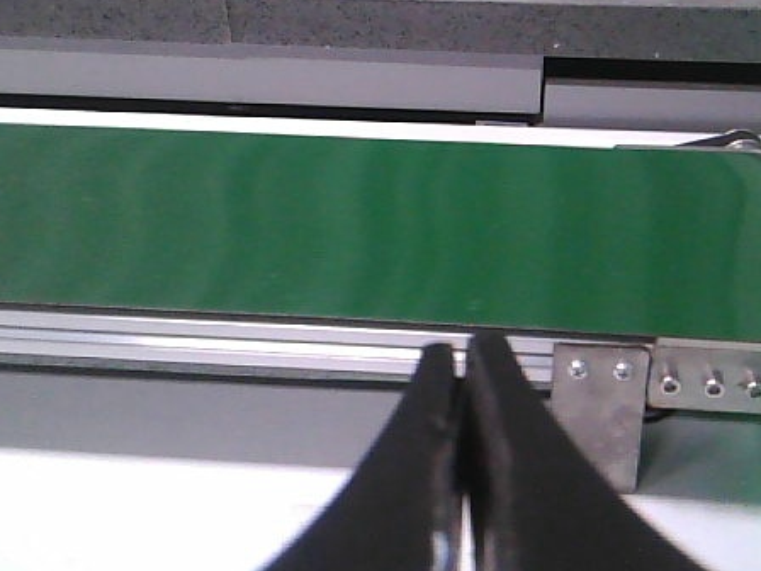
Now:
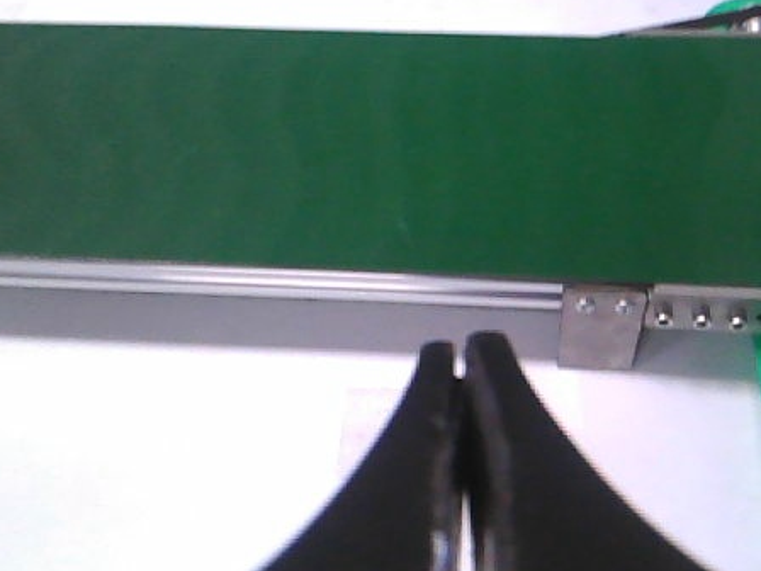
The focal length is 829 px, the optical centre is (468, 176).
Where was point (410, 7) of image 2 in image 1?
hidden
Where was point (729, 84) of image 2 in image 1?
[721, 185]
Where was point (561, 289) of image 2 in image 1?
[552, 348]
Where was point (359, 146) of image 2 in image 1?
[332, 221]
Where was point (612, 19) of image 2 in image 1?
hidden
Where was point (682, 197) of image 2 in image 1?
[680, 269]
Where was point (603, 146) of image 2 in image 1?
[593, 227]
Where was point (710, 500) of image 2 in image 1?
out of view
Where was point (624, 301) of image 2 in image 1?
[623, 363]
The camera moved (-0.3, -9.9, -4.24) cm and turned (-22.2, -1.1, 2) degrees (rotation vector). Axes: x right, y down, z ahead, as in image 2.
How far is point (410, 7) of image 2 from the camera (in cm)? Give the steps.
In image 1: hidden, so can't triangulate
Depth ≈ 53.2 cm
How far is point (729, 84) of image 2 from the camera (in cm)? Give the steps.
In image 1: (721, 185)
Lens distortion: small
With the camera's turn undone = (721, 185) rotated by (22.2, 1.1, -2) degrees = (753, -163)
Disparity in y = -163 − 84 = -247 px
Pixels from centre = -163 − 176 = -339 px
Depth = (focal length × move down − pixels from centre × move ahead) / disparity = (829 × (-9.9) − (-339) × (-4.24)) / (-247) = (-8207.1 − 1437.36) / (-247) = -9644.46 / (-247) = 39.0 cm
